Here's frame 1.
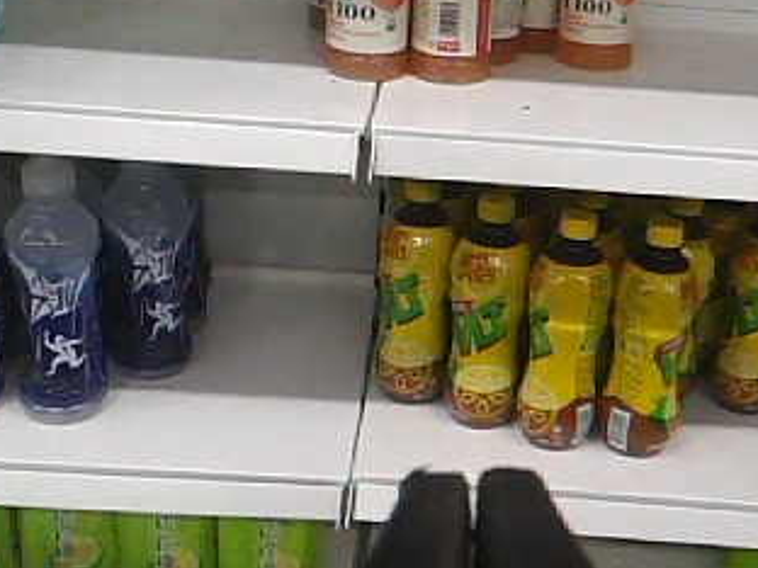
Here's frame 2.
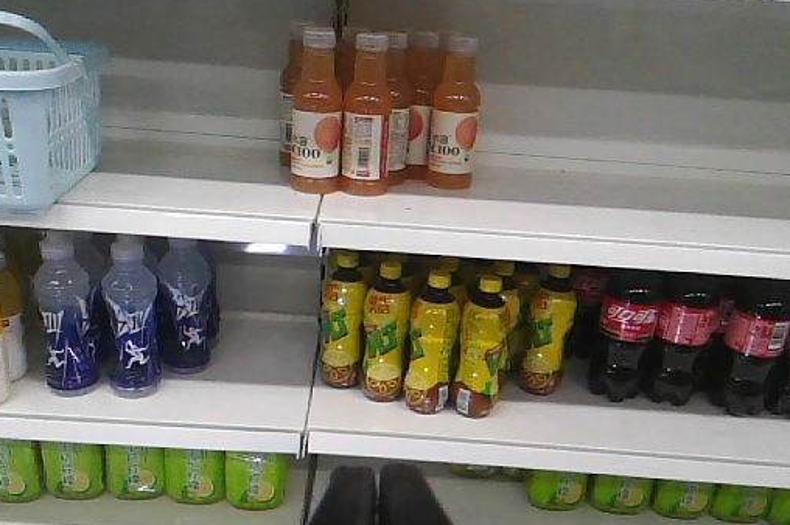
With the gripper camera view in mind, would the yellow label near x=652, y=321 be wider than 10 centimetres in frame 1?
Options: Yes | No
No
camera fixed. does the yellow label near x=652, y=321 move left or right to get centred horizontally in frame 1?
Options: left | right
left
